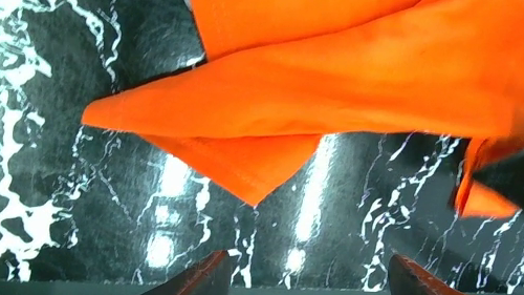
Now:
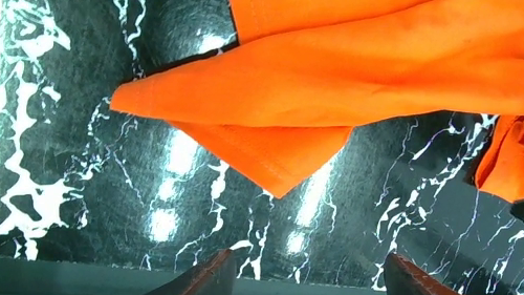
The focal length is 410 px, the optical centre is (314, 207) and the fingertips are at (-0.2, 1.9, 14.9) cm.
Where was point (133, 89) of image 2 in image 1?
[104, 105]
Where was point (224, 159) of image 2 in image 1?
[200, 170]
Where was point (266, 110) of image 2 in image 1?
[236, 122]
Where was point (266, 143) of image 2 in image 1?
[238, 153]
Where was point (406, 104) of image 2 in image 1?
[370, 113]
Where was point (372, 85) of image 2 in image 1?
[337, 95]
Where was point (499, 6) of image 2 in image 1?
[454, 18]
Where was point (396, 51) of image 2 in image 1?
[358, 63]
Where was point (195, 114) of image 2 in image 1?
[167, 128]
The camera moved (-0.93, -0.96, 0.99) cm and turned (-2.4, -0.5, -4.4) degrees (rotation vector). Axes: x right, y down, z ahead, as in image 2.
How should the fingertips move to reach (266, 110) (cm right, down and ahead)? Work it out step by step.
In image 1: (236, 122)
Lens distortion: too large to triangulate
Depth: about 22.2 cm
Right of the camera = (x - centre x) * depth / focal length = (266 - 314) * 22.2 / 410 = -2.6 cm
Down from the camera = (y - centre y) * depth / focal length = (110 - 207) * 22.2 / 410 = -5.3 cm
From the fingertips = (right, down, depth) - fingertips = (-2.6, -5.3, 22.2) - (-0.2, 1.9, 14.9) = (-2.4, -7.2, 7.3) cm
If I closed now, would that point be between the fingertips? no
